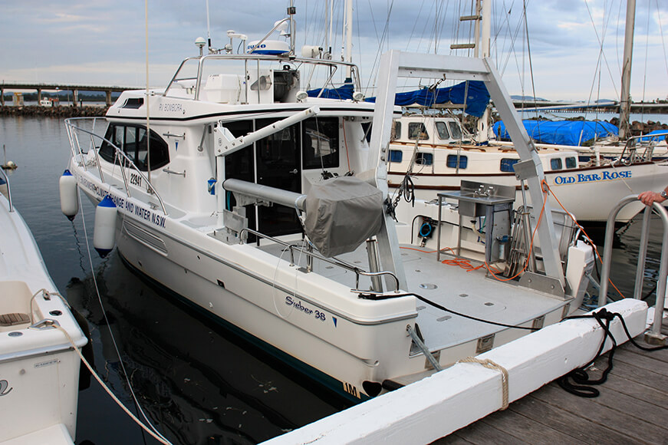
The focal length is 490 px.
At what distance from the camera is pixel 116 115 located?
24.7 feet

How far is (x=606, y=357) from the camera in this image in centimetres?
315

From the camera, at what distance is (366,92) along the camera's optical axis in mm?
14156

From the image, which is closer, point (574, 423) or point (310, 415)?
point (574, 423)

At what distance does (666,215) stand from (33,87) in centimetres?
7766

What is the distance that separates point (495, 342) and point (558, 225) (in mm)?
1644

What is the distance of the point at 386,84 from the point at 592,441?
281 cm

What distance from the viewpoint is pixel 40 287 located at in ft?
13.9

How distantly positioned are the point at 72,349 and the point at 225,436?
5.31 ft

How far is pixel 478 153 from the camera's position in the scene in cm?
1222

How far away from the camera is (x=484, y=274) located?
5648 mm

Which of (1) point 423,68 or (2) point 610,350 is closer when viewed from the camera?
(2) point 610,350

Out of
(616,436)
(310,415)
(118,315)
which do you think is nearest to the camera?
(616,436)

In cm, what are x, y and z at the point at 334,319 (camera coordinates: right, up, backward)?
(1, -77, -391)

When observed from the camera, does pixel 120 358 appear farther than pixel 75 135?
No

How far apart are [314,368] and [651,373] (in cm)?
258

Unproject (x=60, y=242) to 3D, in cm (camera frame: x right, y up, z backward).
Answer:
(-551, -41, -991)

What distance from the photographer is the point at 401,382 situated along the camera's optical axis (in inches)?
150

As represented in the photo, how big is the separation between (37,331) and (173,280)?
3.04 metres

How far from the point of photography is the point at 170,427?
14.2ft

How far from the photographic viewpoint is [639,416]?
255 centimetres

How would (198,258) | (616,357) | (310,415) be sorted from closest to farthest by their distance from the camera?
(616,357), (310,415), (198,258)

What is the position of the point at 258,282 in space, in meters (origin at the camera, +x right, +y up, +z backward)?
(-0.72, -0.57, -4.65)
